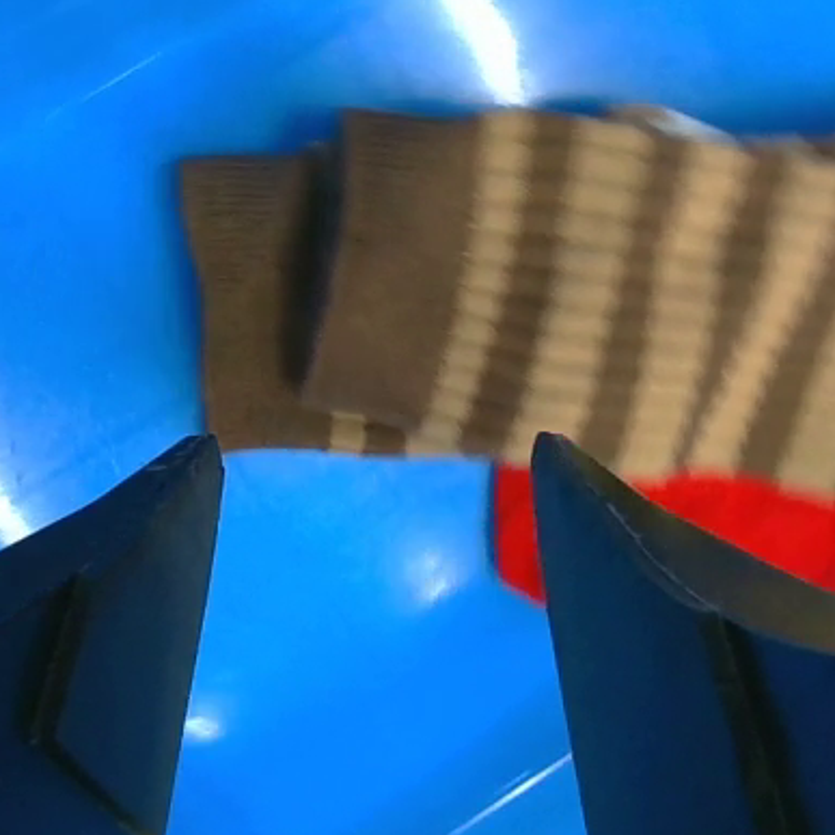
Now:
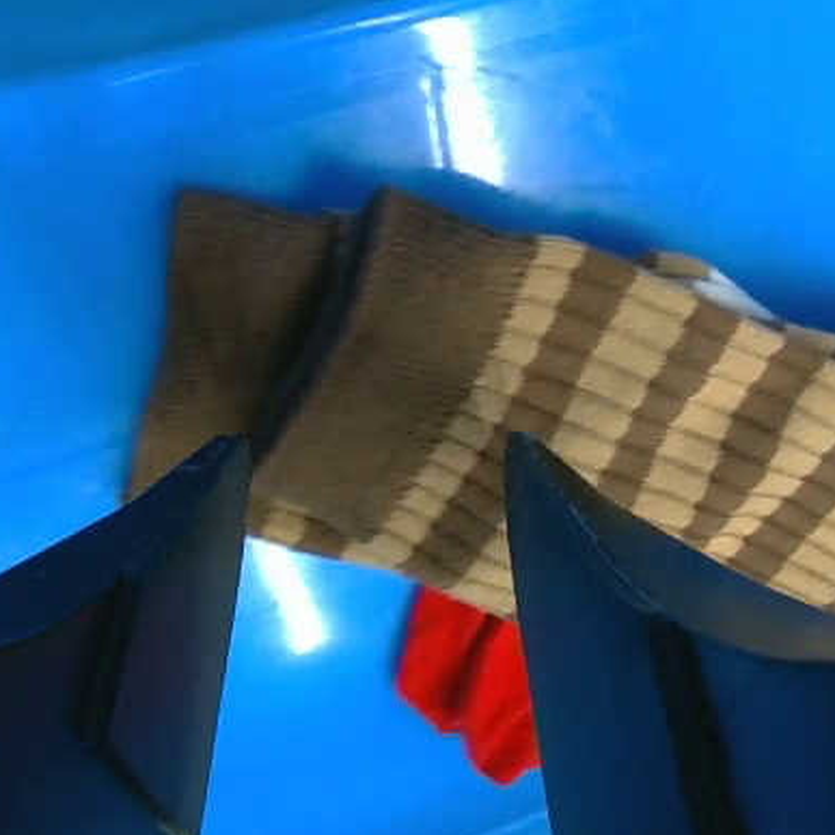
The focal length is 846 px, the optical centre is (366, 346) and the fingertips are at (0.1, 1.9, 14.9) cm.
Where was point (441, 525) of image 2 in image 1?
[480, 399]
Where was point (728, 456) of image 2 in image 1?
[726, 270]
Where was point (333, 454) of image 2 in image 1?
[366, 355]
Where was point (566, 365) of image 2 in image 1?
[542, 222]
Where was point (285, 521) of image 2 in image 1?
[346, 430]
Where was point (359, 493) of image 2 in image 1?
[399, 385]
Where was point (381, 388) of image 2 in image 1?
[390, 285]
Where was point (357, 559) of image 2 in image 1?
[420, 451]
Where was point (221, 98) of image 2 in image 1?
[202, 73]
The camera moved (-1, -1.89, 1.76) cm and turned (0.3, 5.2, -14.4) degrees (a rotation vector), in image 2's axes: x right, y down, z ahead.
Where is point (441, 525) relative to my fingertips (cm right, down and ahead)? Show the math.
In image 1: (480, 399)
Lens distortion: small
Corrected for the turn = (480, 399) rotated by (-0.3, -5.2, 14.4) degrees = (386, 420)
Shift in y = 420 - 525 = -105 px
Pixels from centre = 420 - 346 = 74 px
Depth = (focal length · move down - pixels from centre · move ahead) / shift = (846 · (-1.89) - 74 · 1.76) / (-105) = (-1598.94 - 130.24) / (-105) = -1729.18 / (-105) = 16.5 cm
Right of the camera = (x - centre x) · depth / focal length = (441 - 366) · 16.5 / 846 = 1.5 cm
Down from the camera = (y - centre y) · depth / focal length = (525 - 346) · 16.5 / 846 = 3.5 cm
Offset = (right, down, depth) - fingertips = (1.5, 3.5, 16.5) - (0.1, 1.9, 14.9) = (1.4, 1.6, 1.6) cm
Between the fingers? no
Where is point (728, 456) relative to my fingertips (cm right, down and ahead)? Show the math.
In image 1: (726, 270)
Lens distortion: small
Corrected for the turn = (726, 270) rotated by (-0.3, -5.2, 14.4) degrees = (646, 356)
Shift in y = 356 - 456 = -100 px
Pixels from centre = 356 - 346 = 10 px
Depth = (focal length · move down - pixels from centre · move ahead) / shift = (846 · (-1.89) - 10 · 1.76) / (-100) = (-1598.94 - 17.6) / (-100) = -1616.54 / (-100) = 16.2 cm
Right of the camera = (x - centre x) · depth / focal length = (728 - 366) · 16.2 / 846 = 6.9 cm
Down from the camera = (y - centre y) · depth / focal length = (456 - 346) · 16.2 / 846 = 2.1 cm
Offset = (right, down, depth) - fingertips = (6.9, 2.1, 16.2) - (0.1, 1.9, 14.9) = (6.8, 0.2, 1.3) cm
Between the fingers? no
